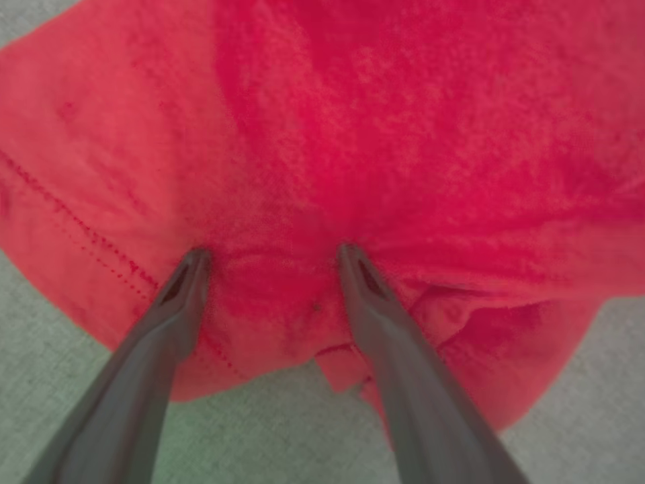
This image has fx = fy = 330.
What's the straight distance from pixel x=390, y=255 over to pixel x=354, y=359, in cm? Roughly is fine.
Best guess: 3 cm.

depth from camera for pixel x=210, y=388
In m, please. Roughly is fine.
Around 0.09 m.

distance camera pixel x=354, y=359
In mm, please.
97 mm from the camera.

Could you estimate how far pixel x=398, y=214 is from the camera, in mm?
Roughly 103 mm from the viewpoint.

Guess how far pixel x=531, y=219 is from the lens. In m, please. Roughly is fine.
About 0.11 m.

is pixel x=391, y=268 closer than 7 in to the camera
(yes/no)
yes

